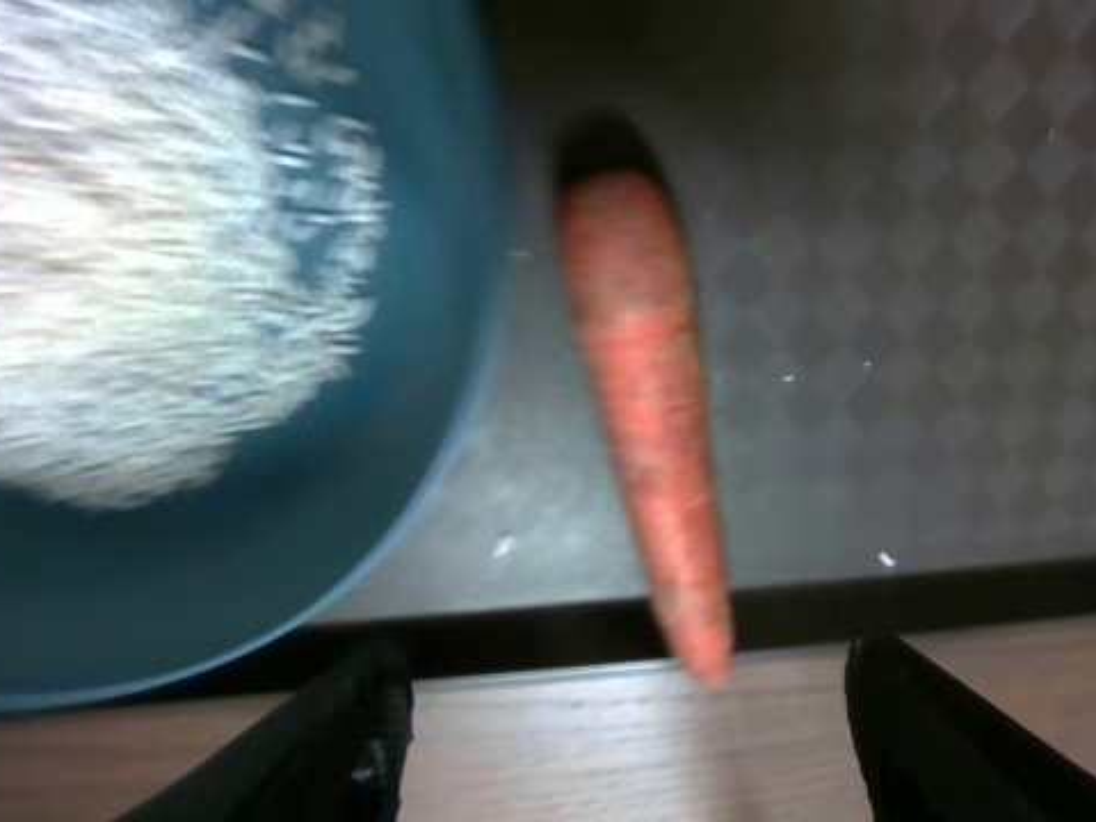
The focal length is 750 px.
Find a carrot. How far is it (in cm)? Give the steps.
Position in the image: (629, 281)
Edges: (610, 438), (705, 421)
Apparent size = sqrt((705 - 610)**2 + (438 - 421)**2) = 97 px
Real size ~ 2.2 cm
Depth = focal length * real size / apparent size = 750 * 2.2 / 97 = 17.0 cm
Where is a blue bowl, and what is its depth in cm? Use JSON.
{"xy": [69, 606], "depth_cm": 16.8}
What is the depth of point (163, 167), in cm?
16.0
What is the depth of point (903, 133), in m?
0.181
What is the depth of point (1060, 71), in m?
0.180
